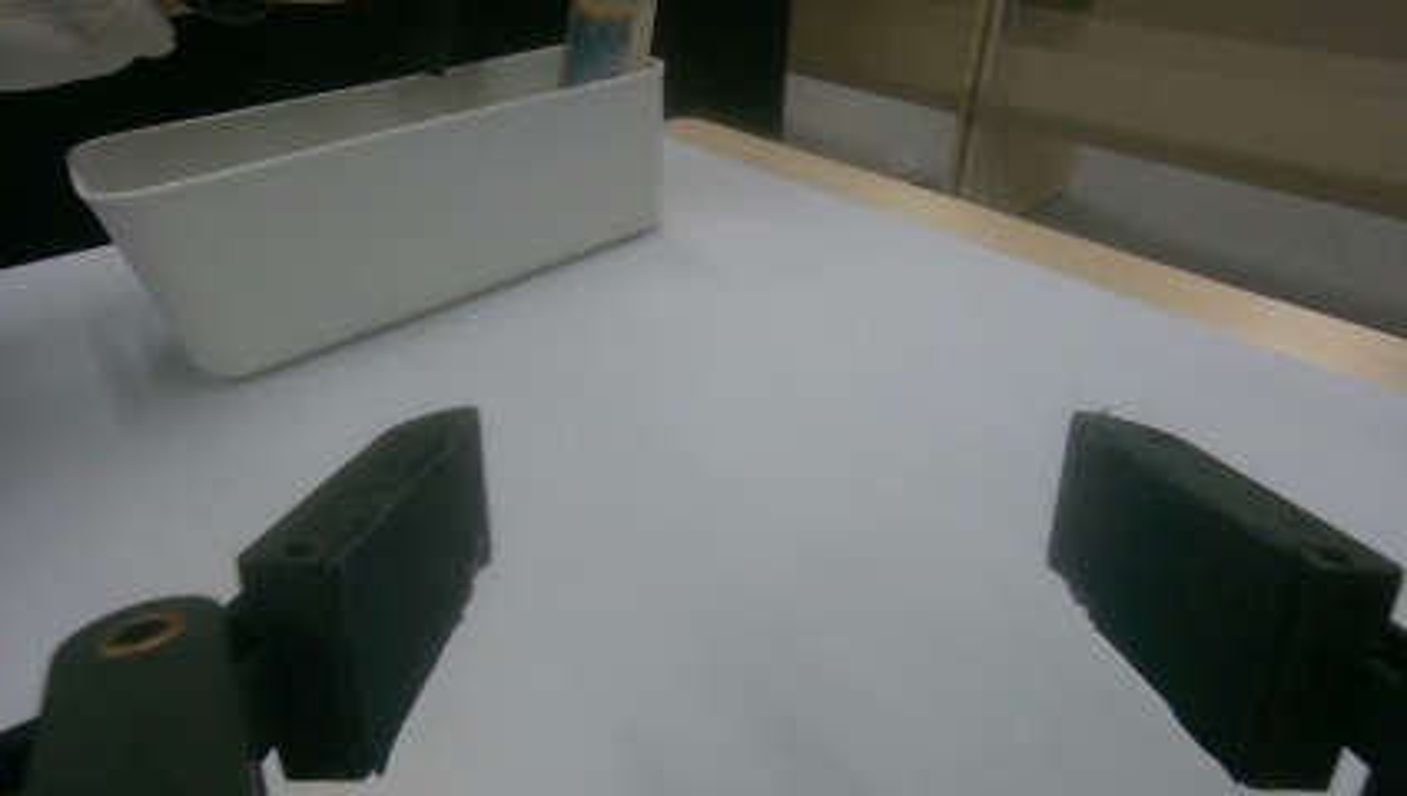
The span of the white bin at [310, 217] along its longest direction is 25.5 cm.
